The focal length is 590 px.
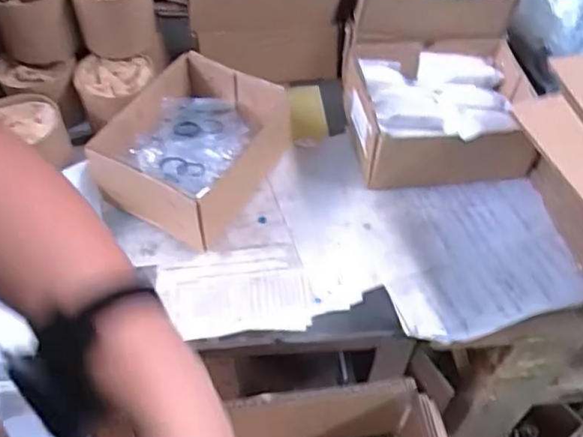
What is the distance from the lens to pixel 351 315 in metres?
0.595

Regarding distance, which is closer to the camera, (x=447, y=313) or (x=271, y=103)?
(x=447, y=313)

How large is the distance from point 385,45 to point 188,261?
34.9 centimetres

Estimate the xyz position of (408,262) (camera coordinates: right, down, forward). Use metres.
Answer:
(0.121, 0.045, 0.620)

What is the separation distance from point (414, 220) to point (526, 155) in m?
0.152

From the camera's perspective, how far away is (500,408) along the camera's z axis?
2.644 feet

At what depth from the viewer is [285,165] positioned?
26.63 inches

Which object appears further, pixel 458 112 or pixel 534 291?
pixel 458 112

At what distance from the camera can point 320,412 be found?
0.439 m

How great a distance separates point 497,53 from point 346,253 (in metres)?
0.325

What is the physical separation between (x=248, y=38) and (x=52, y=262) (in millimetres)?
466

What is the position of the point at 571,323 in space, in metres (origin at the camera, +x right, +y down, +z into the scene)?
(0.281, 0.104, 0.606)

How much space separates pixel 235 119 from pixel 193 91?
63 mm

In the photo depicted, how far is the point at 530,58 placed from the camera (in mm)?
790

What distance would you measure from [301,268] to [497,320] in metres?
0.200

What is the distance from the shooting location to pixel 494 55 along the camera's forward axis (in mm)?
725

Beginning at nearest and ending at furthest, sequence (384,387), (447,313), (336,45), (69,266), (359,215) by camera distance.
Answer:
(69,266) < (384,387) < (447,313) < (359,215) < (336,45)

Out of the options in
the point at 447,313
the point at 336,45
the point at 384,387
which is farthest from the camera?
the point at 336,45

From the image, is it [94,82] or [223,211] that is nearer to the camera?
[223,211]

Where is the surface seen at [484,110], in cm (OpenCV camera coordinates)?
(22.7, -12.8, 69.2)

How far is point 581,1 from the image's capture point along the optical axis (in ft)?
2.376

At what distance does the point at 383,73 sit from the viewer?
27.79 inches

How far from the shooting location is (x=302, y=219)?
656 millimetres
